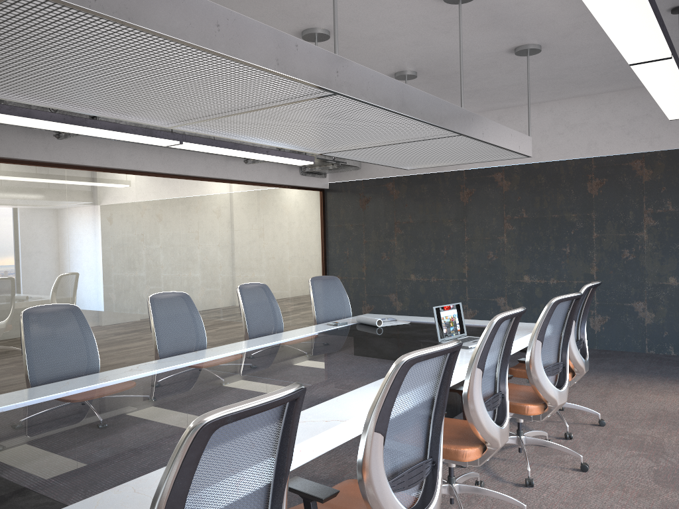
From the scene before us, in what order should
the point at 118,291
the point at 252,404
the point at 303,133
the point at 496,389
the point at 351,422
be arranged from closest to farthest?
the point at 252,404 < the point at 351,422 < the point at 496,389 < the point at 303,133 < the point at 118,291

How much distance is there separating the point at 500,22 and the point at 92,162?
4489mm

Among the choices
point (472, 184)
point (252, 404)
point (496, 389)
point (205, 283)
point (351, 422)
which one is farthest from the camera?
point (472, 184)

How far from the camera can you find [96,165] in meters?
6.56

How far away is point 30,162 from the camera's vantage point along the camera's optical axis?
6056mm

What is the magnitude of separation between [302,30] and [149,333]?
4.18 m

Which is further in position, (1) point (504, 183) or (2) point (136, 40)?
(1) point (504, 183)

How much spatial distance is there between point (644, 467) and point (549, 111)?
5444 mm

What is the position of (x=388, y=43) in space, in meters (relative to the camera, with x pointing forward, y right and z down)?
(5.46, 0.46, -1.96)

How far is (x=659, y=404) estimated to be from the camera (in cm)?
521

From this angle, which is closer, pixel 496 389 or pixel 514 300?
pixel 496 389

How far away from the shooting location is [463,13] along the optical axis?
4782mm

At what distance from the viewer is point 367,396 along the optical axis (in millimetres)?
2930

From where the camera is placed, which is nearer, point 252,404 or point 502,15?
point 252,404

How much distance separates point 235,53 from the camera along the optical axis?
2423 millimetres

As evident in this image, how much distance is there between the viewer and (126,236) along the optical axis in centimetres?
701

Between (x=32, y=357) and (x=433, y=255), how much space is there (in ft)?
21.2

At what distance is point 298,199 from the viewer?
9.69 metres

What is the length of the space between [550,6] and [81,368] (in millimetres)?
4413

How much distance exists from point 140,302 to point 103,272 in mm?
618

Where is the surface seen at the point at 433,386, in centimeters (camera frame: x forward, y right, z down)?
(228, 36, 51)

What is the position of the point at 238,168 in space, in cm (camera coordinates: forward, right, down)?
(839, -144, -123)

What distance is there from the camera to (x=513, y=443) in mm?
3967
